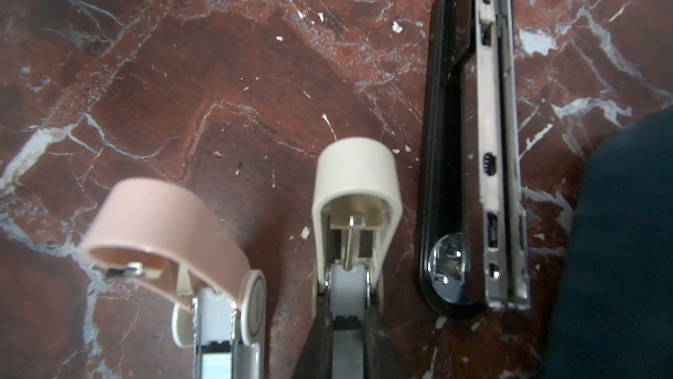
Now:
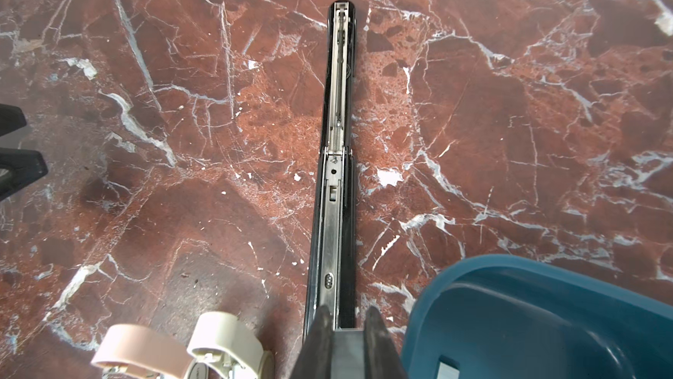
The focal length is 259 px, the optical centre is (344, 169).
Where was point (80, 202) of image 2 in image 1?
[30, 29]
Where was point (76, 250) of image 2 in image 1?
[28, 103]
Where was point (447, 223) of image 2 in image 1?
[620, 114]
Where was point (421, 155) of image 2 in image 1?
[583, 15]
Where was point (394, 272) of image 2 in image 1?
[545, 174]
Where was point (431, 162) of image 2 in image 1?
[598, 28]
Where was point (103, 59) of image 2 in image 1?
out of view
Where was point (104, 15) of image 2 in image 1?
out of view
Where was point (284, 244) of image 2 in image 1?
[379, 123]
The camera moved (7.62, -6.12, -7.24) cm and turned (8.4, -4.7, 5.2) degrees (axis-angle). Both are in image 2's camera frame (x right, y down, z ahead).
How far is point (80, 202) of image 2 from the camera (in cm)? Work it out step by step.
In image 1: (30, 29)
Lens distortion: small, but non-square pixels can throw off triangulation
Estimated depth ≈ 23.3 cm
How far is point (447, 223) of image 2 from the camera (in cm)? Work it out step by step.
In image 1: (620, 114)
Lens distortion: small
Corrected for the turn = (620, 114) rotated by (-8.4, 4.7, -5.2) degrees = (656, 122)
Shift in x = 656 - 447 = 209 px
Pixels from centre = 656 - 344 = 312 px
Depth = (focal length × move right - pixels from centre × move ahead) / shift = (259 × 7.62 - 312 × (-7.24)) / 209 = (1973.58 - (-2258.88)) / 209 = 4232.46 / 209 = 20.3 cm
